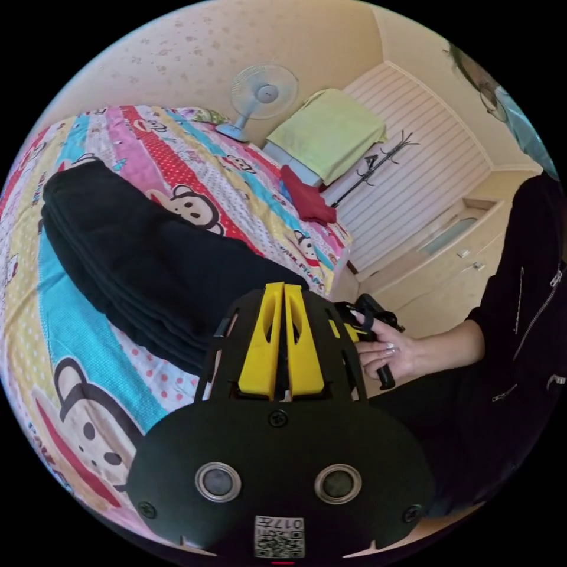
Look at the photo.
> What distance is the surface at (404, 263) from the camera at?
roughly 227.2 cm
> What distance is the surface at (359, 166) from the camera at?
roughly 190.6 cm
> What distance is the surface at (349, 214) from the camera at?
roughly 260.9 cm
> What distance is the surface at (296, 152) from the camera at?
roughly 182.8 cm
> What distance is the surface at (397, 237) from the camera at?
roughly 246.3 cm
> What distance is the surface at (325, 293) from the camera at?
roughly 52.0 cm
